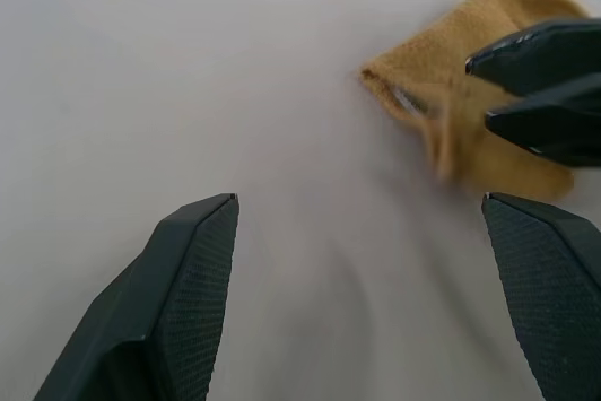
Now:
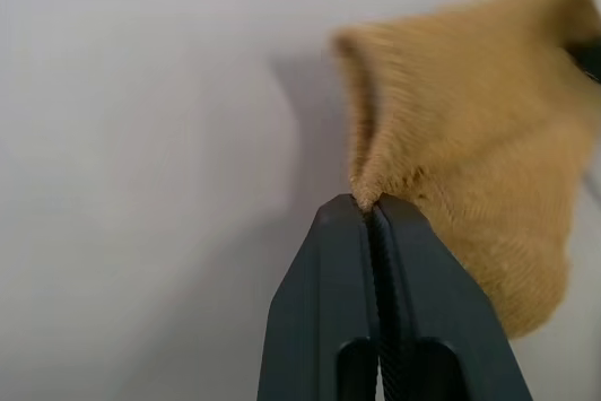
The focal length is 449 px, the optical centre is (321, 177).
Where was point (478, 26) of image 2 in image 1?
[485, 37]
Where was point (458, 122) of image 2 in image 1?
[476, 103]
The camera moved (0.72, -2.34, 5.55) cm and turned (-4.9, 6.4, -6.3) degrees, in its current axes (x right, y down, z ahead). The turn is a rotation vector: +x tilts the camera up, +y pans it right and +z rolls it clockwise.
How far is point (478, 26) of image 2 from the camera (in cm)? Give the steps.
In image 1: (485, 37)
Lens distortion: small
Corrected for the turn = (485, 37) rotated by (4.9, -6.4, 6.3) degrees = (450, 16)
Parallax in x = 450 - 478 = -28 px
Pixels from centre = 450 - 321 = 129 px
Depth = (focal length * move right - pixels from centre * move ahead) / parallax = (449 * 0.72 - 129 * 5.55) / (-28) = (323.28 - 715.95) / (-28) = -392.67 / (-28) = 14.0 cm
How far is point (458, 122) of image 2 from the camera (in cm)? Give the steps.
In image 1: (476, 103)
Lens distortion: small
Corrected for the turn = (476, 103) rotated by (4.9, -6.4, 6.3) degrees = (433, 81)
Parallax in y = 81 - 122 = -41 px
Pixels from centre = 81 - 177 = -96 px
Depth = (focal length * move down - pixels from centre * move ahead) / parallax = (449 * (-2.34) - (-96) * 5.55) / (-41) = (-1050.66 - (-532.8)) / (-41) = -517.86 / (-41) = 12.6 cm
